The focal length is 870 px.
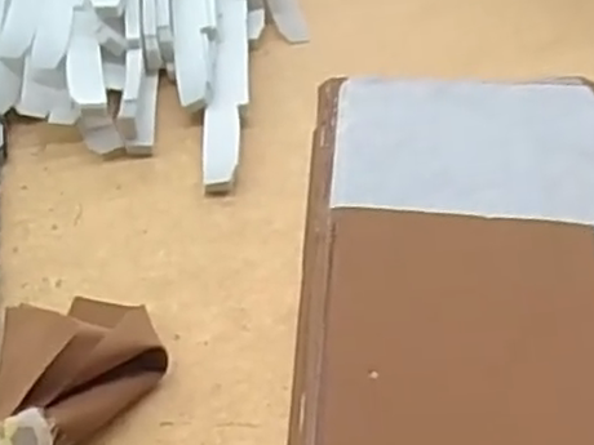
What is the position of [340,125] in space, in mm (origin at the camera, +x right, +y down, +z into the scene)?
(25, -57, 517)

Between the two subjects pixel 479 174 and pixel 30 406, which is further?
pixel 479 174

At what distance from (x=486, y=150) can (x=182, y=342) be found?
208 millimetres

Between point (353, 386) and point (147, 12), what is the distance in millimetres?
272

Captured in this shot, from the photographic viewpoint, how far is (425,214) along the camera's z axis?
1.566ft

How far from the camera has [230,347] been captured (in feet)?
1.392

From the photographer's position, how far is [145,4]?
54.0cm

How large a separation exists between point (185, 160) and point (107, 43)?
90mm

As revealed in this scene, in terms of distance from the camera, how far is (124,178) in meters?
0.492

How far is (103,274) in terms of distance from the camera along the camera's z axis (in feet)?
1.479

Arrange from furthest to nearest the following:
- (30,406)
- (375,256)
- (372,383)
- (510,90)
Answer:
(510,90) > (375,256) > (372,383) > (30,406)

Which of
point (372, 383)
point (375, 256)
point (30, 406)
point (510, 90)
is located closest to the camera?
point (30, 406)

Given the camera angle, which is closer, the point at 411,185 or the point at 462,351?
the point at 462,351

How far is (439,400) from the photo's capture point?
406 mm

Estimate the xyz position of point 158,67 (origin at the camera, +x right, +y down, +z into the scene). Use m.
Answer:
(-0.086, -0.097, 0.535)

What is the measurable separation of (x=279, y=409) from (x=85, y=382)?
89 millimetres

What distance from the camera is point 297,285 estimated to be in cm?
44.7

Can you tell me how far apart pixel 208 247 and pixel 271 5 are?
20.1cm

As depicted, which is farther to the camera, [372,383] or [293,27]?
[293,27]

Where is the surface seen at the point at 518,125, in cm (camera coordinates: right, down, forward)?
(12.8, -5.7, 51.7)

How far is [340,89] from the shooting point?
541mm

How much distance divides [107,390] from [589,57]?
365 millimetres

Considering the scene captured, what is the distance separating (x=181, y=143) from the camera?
50.8cm
